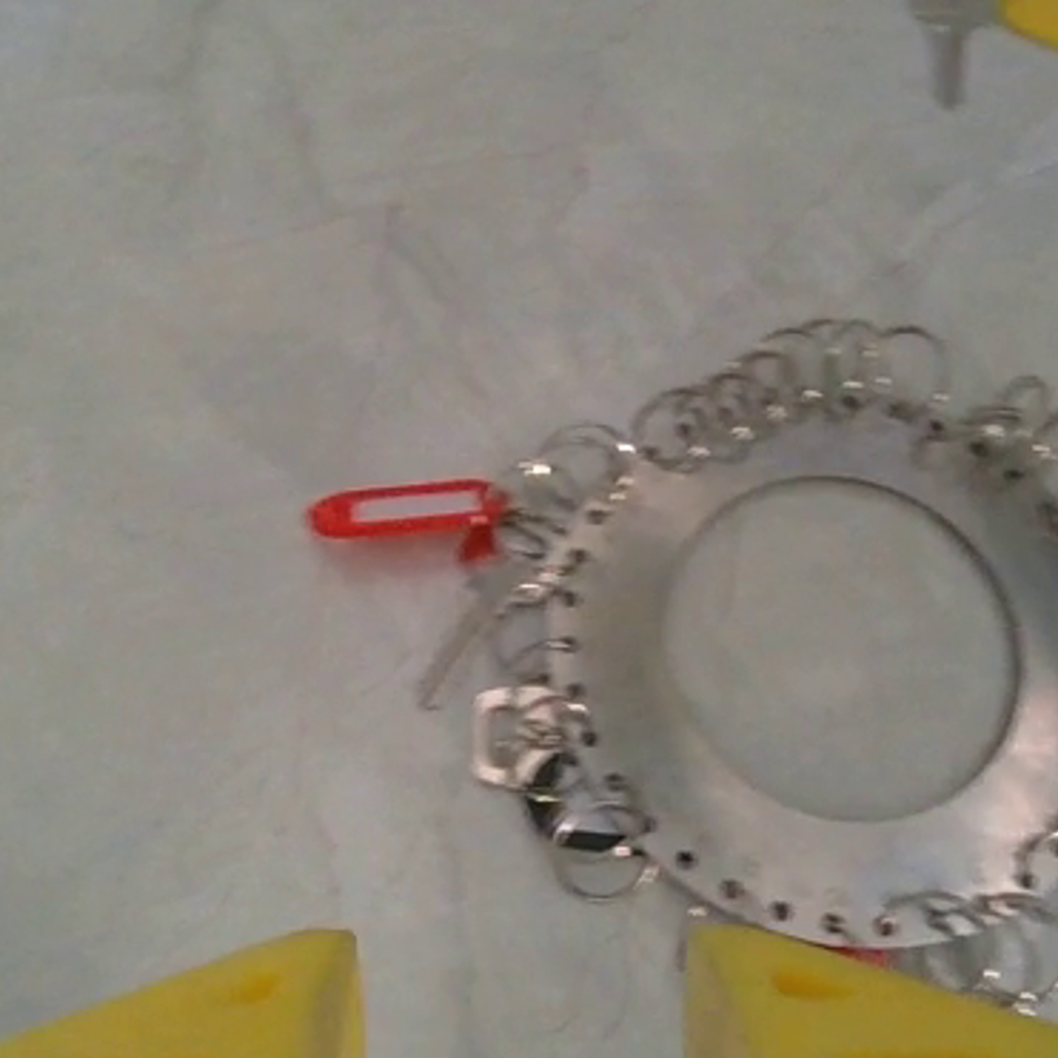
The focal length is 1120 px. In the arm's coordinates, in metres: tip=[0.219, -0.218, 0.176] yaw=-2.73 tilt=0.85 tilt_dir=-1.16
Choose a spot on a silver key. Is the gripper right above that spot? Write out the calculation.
Silver key: at (948, 1)
Spot straight below the gripper: (518, 1014)
Gap right in the image ~ 0.135 m
Gap up in the image ~ 0.288 m
Image right, in the arm's axes = (cos(yaw), sin(yaw)) = (cos(-2.73), sin(-2.73)) = (-0.916, -0.400)
Image up, in the arm's axes = (-sin(yaw), cos(yaw)) = (0.400, -0.916)
Move = gap right * image right + gap up * image up = 0.135 * (-0.916, -0.400) + 0.288 * (0.400, -0.916) = (-0.008, -0.318) m
New position = tip + move = (0.219, -0.218) + (-0.008, -0.318) = (0.211, -0.536) m
Distance to move = sqrt((-0.008)**2 + (-0.318)**2) = 0.318 m
Lined up (within 0.02 m)? 0.318 >= 0.02, so no
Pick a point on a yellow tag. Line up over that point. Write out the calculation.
Yellow tag: at (1045, 9)
Spot straight below the gripper: (518, 1014)
Gap right in the image ~ 0.164 m
Gap up in the image ~ 0.282 m
Image right, in the arm's axes = (cos(yaw), sin(yaw)) = (cos(-2.73), sin(-2.73)) = (-0.916, -0.400)
Image up, in the arm's axes = (-sin(yaw), cos(yaw)) = (0.400, -0.916)
Move = gap right * image right + gap up * image up = 0.164 * (-0.916, -0.400) + 0.282 * (0.400, -0.916) = (-0.037, -0.324) m
New position = tip + move = (0.219, -0.218) + (-0.037, -0.324) = (0.182, -0.542) m
Distance to move = sqrt((-0.037)**2 + (-0.324)**2) = 0.326 m
Lined up to begin with (within 0.02 m)? 0.326 >= 0.02, so no
